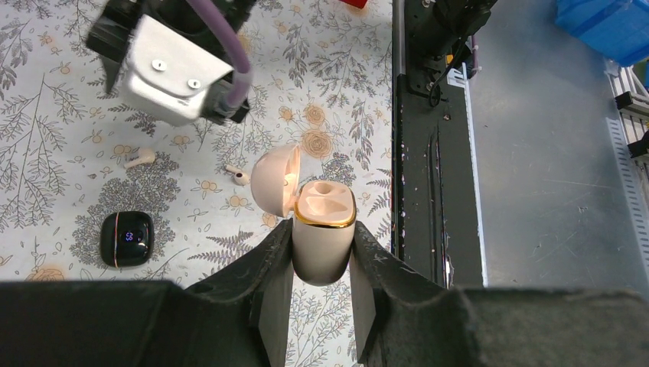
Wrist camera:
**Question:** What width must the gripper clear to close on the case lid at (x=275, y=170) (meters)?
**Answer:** 0.018 meters

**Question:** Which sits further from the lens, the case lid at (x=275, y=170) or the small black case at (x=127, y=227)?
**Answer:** the small black case

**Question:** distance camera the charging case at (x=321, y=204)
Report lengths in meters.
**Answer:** 0.115 meters

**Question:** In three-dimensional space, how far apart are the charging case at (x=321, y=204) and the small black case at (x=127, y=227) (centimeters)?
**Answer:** 27.1 centimeters

